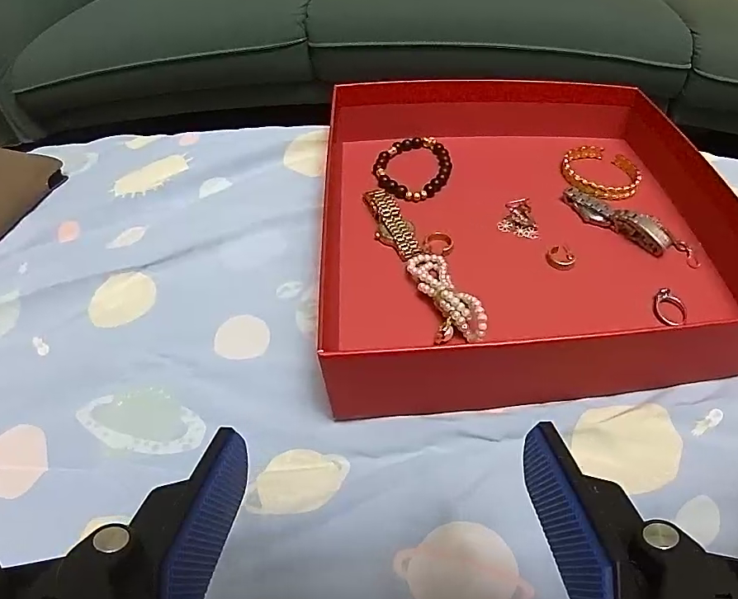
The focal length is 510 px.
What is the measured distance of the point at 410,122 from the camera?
362mm

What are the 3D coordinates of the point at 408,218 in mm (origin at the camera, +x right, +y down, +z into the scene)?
(24, -50, 309)

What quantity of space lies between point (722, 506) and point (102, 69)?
1.097 meters

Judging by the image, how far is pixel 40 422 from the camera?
0.221m

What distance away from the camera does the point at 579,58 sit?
74.4cm

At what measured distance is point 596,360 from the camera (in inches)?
7.53

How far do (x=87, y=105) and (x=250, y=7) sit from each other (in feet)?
1.345

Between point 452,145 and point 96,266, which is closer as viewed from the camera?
point 96,266

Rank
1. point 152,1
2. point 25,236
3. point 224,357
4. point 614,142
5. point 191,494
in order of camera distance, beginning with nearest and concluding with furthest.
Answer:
point 191,494 < point 224,357 < point 25,236 < point 614,142 < point 152,1

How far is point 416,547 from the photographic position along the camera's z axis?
178 mm

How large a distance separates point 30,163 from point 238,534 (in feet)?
1.282

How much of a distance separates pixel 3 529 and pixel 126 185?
26.9cm

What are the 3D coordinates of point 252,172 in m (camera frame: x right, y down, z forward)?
(-0.084, -0.092, 0.354)

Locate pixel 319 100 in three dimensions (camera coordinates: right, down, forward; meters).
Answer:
(-0.097, -0.381, 0.926)

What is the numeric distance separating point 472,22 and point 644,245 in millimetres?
631

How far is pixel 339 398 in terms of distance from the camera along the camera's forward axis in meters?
0.203

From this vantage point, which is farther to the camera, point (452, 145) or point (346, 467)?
point (452, 145)

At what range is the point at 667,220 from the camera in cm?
29.8

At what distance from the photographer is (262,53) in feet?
2.676

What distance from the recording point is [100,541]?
0.070 meters

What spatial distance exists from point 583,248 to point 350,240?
138 millimetres

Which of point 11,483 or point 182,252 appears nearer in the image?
point 11,483

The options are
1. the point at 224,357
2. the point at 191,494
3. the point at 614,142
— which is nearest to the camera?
the point at 191,494
